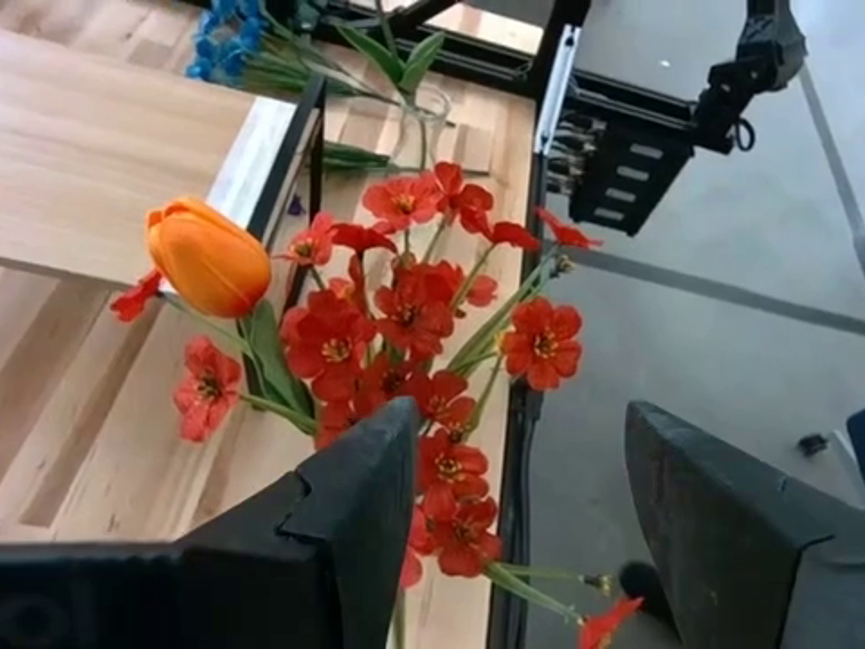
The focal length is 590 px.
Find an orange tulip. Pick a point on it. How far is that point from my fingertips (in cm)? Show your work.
Where the fingertips would meet: pixel (530, 430), depth ≈ 11.0 cm
Orange tulip: pixel (209, 258), depth ≈ 19.1 cm
Ahead = object depth - fingertip depth = 19.1 - 11.0 = 8.1 cm
Right of the fingertips ≈ -9.8 cm
Down from the fingertips ≈ -4.2 cm
Total distance = sqrt(ahead^2 + right^2 + down^2) = sqrt(8.1^2 + (-9.8)^2 + (-4.2)^2) = 13.4 cm
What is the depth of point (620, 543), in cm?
135.3
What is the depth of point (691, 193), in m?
2.061
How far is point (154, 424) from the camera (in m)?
0.448
